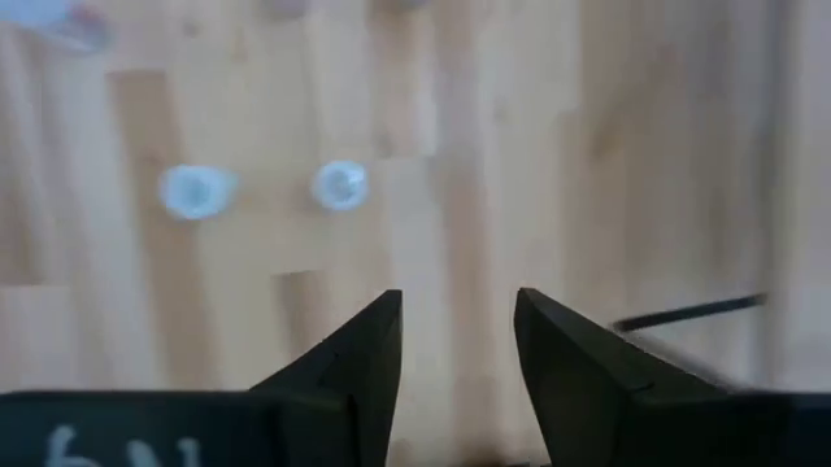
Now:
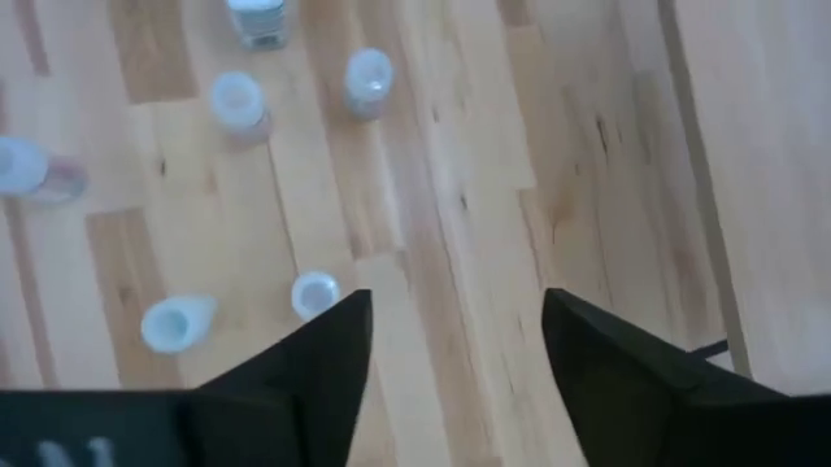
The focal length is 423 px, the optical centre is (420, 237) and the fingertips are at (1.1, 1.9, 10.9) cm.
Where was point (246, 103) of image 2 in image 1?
out of view
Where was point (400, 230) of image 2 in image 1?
[432, 135]
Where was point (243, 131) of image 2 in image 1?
[279, 2]
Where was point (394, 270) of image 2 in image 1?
[420, 176]
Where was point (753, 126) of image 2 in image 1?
out of view
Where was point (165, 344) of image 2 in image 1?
[185, 208]
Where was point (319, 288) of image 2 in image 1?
[342, 180]
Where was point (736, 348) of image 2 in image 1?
[775, 303]
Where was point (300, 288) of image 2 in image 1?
[323, 177]
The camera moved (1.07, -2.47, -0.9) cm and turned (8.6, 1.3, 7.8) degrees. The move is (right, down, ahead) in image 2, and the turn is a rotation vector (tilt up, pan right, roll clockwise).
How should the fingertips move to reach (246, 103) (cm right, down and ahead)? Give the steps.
In image 1: out of view, so can't triangulate
Estimated depth: about 26.9 cm
Right of the camera: about -11.2 cm
Down from the camera: about -8.6 cm
From the fingertips = (right, down, depth) - fingertips = (-11.2, -8.6, 26.9) - (1.1, 1.9, 10.9) = (-12.3, -10.5, 16.0) cm
If I closed now, would that point be between the fingertips? no
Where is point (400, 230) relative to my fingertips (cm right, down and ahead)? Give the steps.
In image 1: (432, 135)
Lens distortion: small
With the camera's turn undone = (432, 135) rotated by (-8.6, -1.3, -7.8) degrees = (413, 200)
Disparity in y = 200 - 230 = -30 px
Pixels from centre = 200 - 237 = -37 px
Depth = (focal length * move down - pixels from centre * move ahead) / disparity = (423 * (-2.47) - (-37) * (-0.9)) / (-30) = (-1044.81 - 33.3) / (-30) = -1078.11 / (-30) = 35.9 cm
Right of the camera = (x - centre x) * depth / focal length = (400 - 420) * 35.9 / 423 = -1.7 cm
Down from the camera = (y - centre y) * depth / focal length = (230 - 237) * 35.9 / 423 = -0.6 cm
From the fingertips = (right, down, depth) - fingertips = (-1.7, -0.6, 35.9) - (1.1, 1.9, 10.9) = (-2.8, -2.5, 25.0) cm
If I closed now, would that point be between the fingertips? no
